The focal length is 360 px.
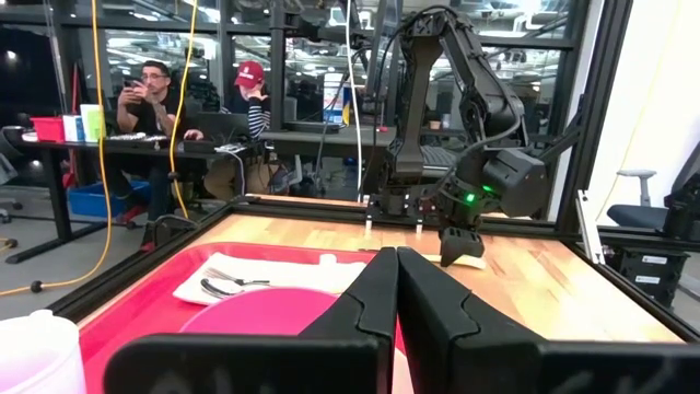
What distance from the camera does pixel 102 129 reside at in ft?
7.877

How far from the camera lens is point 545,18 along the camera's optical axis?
10.765 feet

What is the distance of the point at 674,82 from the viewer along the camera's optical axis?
2298 millimetres

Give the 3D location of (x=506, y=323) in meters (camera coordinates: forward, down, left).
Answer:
(0.061, 0.021, -0.027)

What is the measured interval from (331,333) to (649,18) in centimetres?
323.4

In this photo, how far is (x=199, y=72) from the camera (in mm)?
3559

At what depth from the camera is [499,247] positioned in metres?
0.695

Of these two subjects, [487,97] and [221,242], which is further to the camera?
[221,242]

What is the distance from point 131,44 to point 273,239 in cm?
397.0

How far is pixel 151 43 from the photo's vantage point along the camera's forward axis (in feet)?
11.717

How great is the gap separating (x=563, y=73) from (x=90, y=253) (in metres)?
4.458

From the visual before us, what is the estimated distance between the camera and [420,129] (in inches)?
27.37

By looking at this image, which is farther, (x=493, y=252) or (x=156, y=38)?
(x=156, y=38)

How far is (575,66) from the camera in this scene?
320.1 cm

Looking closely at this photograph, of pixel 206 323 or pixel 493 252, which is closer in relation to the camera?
pixel 206 323

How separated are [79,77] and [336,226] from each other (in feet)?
13.154

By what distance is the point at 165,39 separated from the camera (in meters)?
3.565

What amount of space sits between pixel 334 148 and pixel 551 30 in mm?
3202

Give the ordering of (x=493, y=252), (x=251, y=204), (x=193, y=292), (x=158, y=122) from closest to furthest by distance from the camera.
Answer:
(x=193, y=292) < (x=493, y=252) < (x=251, y=204) < (x=158, y=122)

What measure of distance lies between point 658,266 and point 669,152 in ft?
7.380

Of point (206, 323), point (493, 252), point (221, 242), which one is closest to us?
point (206, 323)

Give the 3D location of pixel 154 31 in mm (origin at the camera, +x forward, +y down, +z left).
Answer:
(3543, -1714, 2009)

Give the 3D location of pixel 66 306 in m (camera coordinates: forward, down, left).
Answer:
(0.386, 0.117, 0.317)
